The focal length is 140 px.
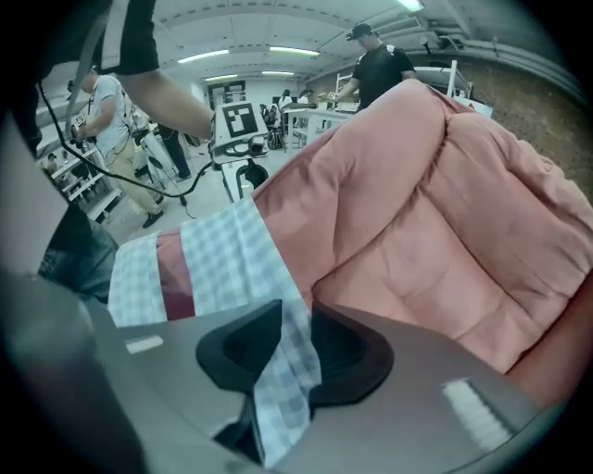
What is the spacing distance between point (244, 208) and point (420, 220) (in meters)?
0.275

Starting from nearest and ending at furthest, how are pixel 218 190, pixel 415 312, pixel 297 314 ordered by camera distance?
pixel 297 314 → pixel 415 312 → pixel 218 190

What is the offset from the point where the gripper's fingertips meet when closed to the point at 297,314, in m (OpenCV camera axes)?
(0.005, 0.020, 0.007)

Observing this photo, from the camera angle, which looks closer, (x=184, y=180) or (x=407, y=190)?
(x=407, y=190)

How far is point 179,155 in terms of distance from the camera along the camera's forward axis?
1427 millimetres

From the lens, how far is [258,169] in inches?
9.58

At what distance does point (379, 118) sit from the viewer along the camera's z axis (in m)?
0.167

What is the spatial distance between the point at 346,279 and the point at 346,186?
0.166 m

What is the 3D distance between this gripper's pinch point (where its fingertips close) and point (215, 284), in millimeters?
98

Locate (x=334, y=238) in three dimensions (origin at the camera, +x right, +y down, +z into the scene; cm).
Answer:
(6.2, 1.1, 23.9)

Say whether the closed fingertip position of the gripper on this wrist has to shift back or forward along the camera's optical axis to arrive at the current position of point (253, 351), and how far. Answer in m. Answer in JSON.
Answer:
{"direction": "back", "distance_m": 0.033}

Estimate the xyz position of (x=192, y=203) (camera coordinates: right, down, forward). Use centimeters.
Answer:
(-114.0, -30.9, 125.0)

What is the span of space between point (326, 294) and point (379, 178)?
0.230 metres

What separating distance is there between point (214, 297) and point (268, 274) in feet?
0.246

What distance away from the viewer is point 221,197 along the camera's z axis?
133.8 cm

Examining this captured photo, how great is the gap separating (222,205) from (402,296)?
1.432 m

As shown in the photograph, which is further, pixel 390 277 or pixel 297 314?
pixel 390 277

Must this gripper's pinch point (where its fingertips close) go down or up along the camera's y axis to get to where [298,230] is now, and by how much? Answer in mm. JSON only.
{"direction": "up", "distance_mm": 55}

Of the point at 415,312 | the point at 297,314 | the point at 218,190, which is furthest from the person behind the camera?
the point at 218,190

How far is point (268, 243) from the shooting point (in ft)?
0.481

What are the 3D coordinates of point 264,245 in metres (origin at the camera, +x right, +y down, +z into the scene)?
(-0.037, 0.014, 0.145)

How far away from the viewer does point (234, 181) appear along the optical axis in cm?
22.6

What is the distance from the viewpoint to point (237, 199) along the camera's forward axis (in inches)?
9.17

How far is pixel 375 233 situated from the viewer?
0.742 ft

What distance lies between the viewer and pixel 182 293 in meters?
0.153

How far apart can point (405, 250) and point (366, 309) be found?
12.3cm
